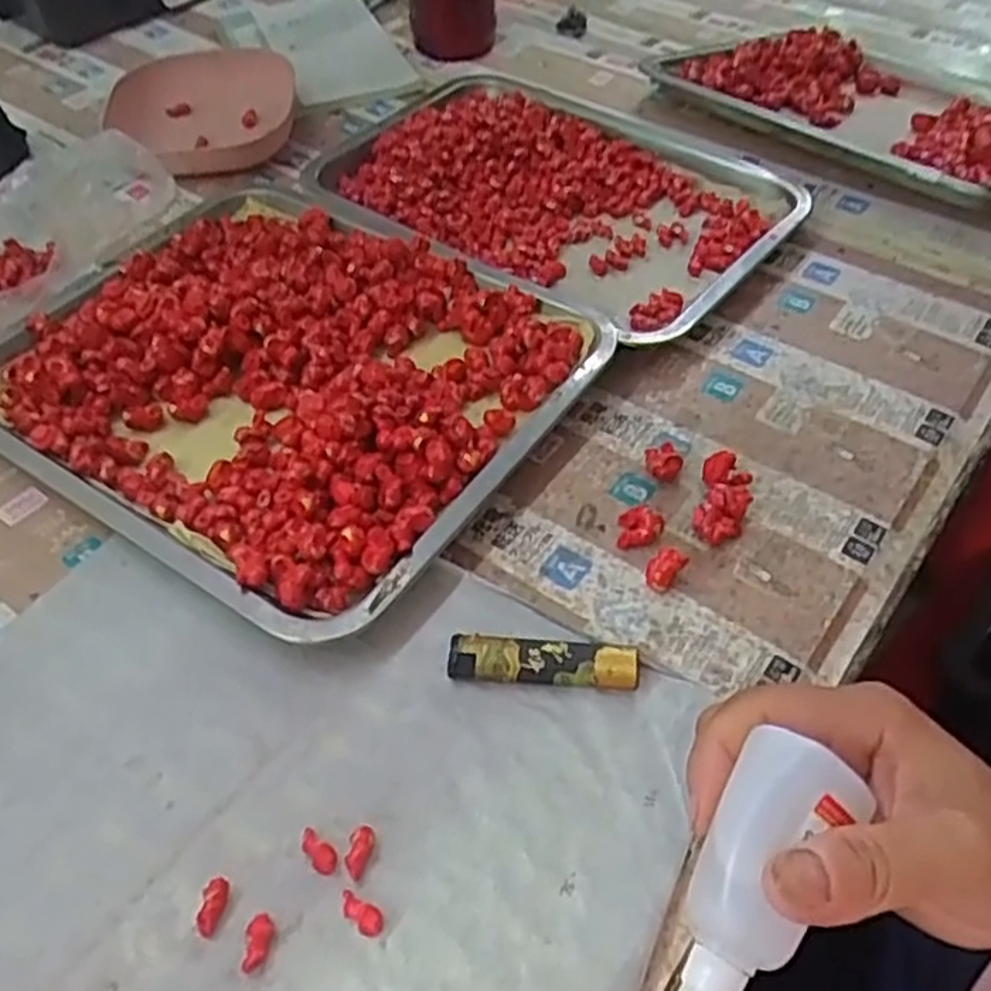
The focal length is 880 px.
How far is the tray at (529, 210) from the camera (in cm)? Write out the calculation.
Opposite edges: (310, 169), (809, 210)
Physical span ≈ 35.8 cm
Apparent span = √((809 − 310)² + (210 − 169)²) = 501 px
Depth = focal length × physical span ÷ apparent span = 880 × 35.8 ÷ 501 = 62.9 cm
